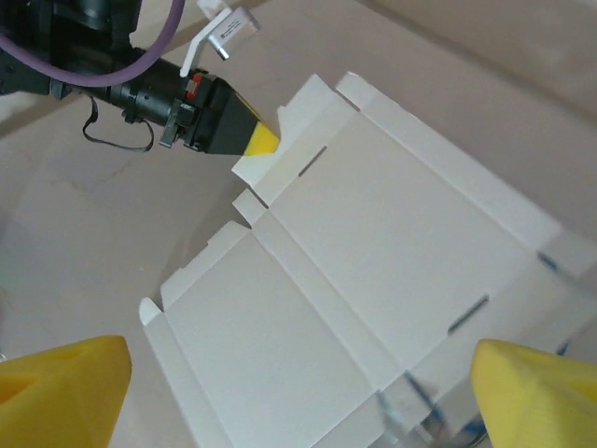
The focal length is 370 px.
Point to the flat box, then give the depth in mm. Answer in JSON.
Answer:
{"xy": [373, 279], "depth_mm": 312}

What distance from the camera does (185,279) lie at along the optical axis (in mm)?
385

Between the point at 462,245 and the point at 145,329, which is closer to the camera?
the point at 462,245

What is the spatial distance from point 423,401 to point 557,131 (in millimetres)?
393

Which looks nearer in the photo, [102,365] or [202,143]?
[102,365]

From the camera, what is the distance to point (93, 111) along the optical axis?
54.5 cm

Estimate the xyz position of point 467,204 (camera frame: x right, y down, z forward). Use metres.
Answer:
(0.138, -0.015, 0.294)

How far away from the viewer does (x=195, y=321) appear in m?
0.365

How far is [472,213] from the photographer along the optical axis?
0.291 metres

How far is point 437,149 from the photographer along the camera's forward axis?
314mm

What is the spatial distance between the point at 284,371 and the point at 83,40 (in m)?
0.315

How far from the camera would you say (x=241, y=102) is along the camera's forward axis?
1.064ft

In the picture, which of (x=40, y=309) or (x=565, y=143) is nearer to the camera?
(x=40, y=309)

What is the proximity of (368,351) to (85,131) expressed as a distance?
0.515m

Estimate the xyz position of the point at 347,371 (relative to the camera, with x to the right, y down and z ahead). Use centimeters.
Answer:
(4.1, 12.0, 29.8)

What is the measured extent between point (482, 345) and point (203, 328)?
0.312 m

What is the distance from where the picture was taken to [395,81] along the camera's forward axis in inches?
21.27

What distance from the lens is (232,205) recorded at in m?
0.454
